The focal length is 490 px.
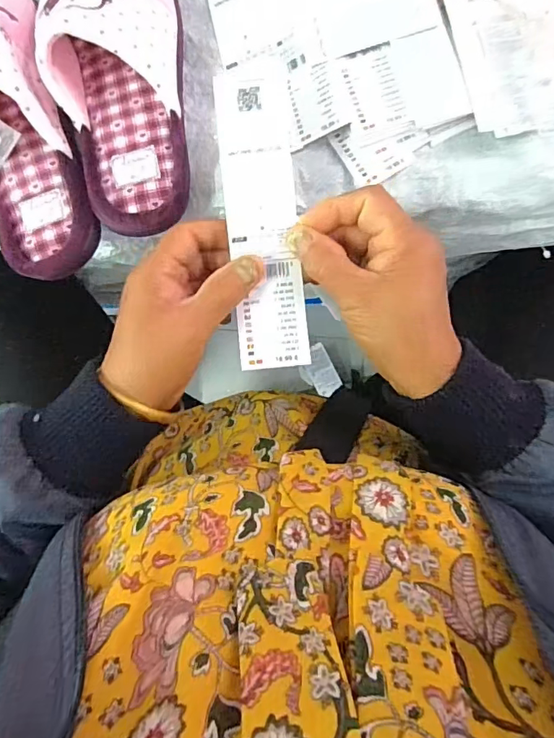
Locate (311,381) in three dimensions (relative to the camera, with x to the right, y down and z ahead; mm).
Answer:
(56, 19, 873)

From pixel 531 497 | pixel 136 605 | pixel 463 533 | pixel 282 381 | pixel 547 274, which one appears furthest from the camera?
pixel 282 381

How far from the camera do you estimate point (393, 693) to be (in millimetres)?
172

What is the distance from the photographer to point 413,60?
1.107ft

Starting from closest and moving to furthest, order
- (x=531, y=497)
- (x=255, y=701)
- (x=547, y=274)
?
(x=255, y=701)
(x=531, y=497)
(x=547, y=274)

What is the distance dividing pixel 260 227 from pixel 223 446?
150 millimetres

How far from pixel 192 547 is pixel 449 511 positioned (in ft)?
0.41

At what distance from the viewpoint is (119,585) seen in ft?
0.68

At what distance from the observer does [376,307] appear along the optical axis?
29.0cm

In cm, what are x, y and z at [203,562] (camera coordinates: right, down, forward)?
(-3.3, 8.3, 21.8)

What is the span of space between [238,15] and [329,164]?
0.472ft

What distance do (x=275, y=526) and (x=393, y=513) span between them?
0.06m

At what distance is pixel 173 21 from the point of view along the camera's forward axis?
13.18 inches

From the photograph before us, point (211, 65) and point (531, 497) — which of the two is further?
point (211, 65)

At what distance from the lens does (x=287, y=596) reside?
0.670ft

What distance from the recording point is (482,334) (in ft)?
1.88

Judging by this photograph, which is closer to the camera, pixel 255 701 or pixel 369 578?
pixel 255 701

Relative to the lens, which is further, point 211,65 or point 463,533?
point 211,65

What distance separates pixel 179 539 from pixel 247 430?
122 millimetres

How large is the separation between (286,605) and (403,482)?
0.10 m

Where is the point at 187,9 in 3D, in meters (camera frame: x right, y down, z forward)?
(-0.073, -0.293, 0.369)

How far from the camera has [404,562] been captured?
229 mm

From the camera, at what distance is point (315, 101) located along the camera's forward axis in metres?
0.35
